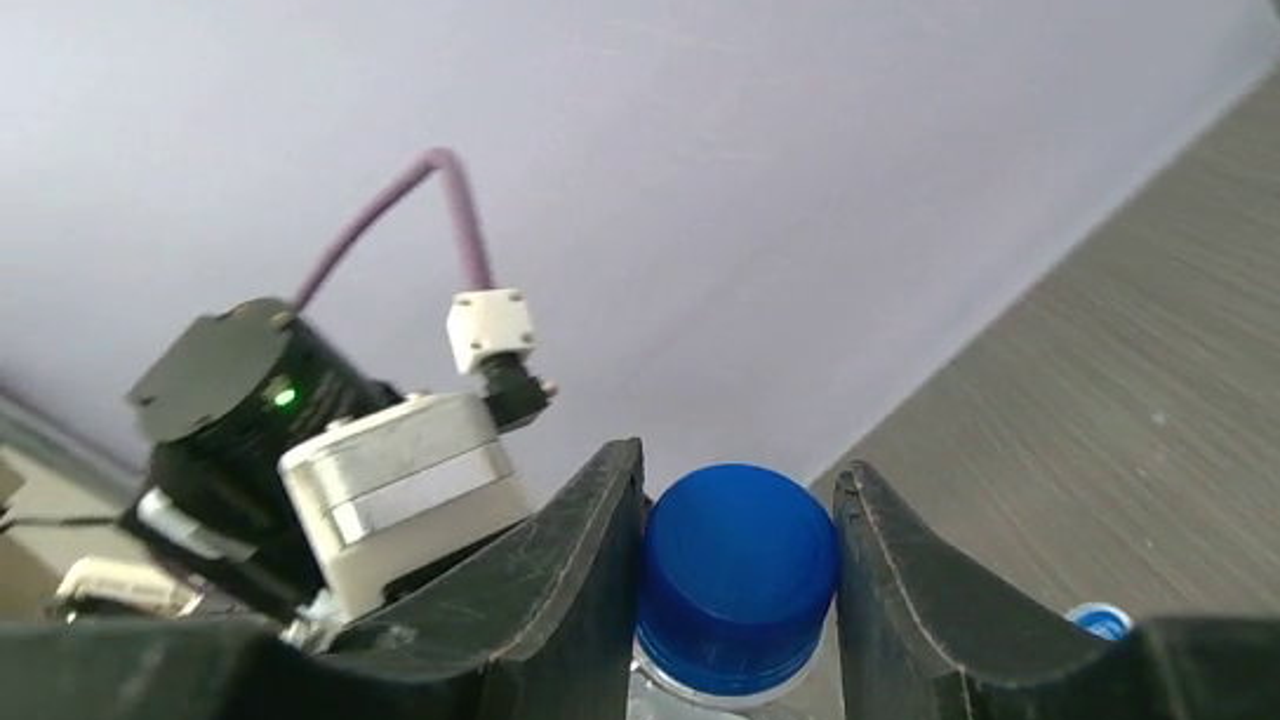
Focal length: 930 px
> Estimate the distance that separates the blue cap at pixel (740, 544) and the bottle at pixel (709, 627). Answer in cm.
1.2 cm
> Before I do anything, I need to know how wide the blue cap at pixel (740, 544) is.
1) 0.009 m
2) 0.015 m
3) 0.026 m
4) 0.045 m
3)
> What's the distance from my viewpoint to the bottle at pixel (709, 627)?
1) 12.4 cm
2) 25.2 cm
1)
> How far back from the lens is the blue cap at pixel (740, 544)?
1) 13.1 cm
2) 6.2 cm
1)
